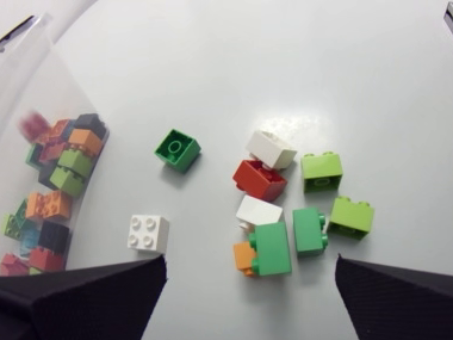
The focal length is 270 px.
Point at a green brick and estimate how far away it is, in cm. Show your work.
Location: (178, 150)
Edge pixels: (168, 163), (189, 136)
Size in the image = sqrt((189 - 168)^2 + (163 - 136)^2) = 34 px
Real size ≈ 3.4 cm
Depth = focal length * real size / size in the image = 270 * 3.4 / 34 = 27.0 cm
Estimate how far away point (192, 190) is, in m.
0.25
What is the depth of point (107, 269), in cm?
7.1
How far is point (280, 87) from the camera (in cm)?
28.2
